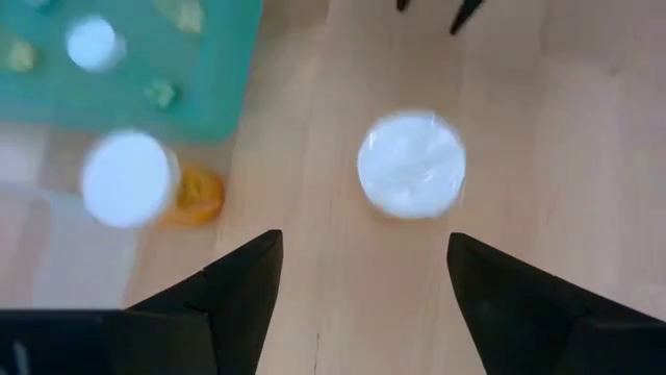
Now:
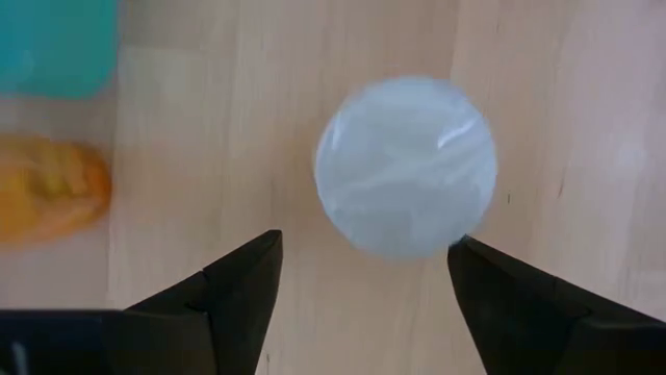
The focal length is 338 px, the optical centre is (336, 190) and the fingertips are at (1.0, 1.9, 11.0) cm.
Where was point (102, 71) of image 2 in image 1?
[230, 126]
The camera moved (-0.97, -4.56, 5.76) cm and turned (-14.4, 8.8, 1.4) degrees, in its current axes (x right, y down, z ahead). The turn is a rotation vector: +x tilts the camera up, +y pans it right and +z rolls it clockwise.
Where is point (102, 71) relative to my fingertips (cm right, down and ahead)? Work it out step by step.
In image 1: (230, 126)
Lens distortion: small
With the camera's turn undone = (230, 126) rotated by (14.4, -8.8, -1.4) degrees = (154, 27)
Disparity in x = 154 − 102 = 52 px
Pixels from centre = 154 − 336 = -182 px
Depth = (focal length × move right − pixels from centre × move ahead) / disparity = (338 × (-0.97) − (-182) × 5.76) / 52 = (-327.86 − (-1048.32)) / 52 = 720.46 / 52 = 13.9 cm
Right of the camera ≈ -9.8 cm
Down from the camera ≈ -5.0 cm
From the fingertips = (right, down, depth) − fingertips = (-9.8, -5.0, 13.9) − (1.0, 1.9, 11.0) = (-10.8, -6.9, 2.9) cm
Between the fingers? no
